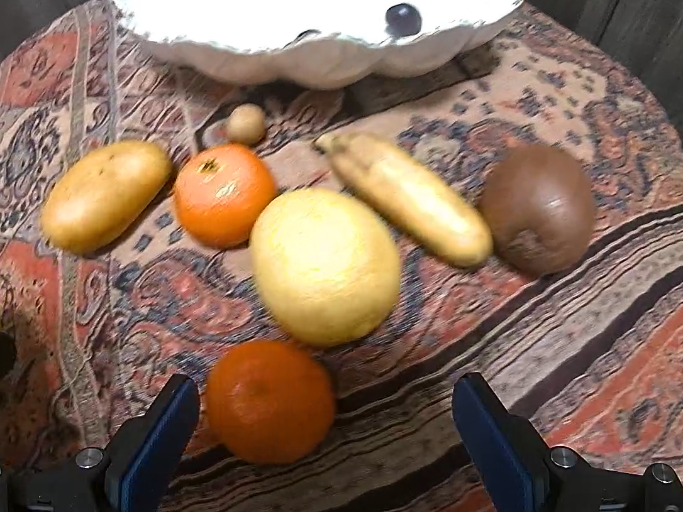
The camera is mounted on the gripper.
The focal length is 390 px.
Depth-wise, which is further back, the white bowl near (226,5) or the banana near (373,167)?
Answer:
white bowl
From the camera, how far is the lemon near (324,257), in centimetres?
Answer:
12.4
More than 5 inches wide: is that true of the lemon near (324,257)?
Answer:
Nope
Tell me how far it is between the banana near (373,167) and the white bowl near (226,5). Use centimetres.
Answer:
21.8
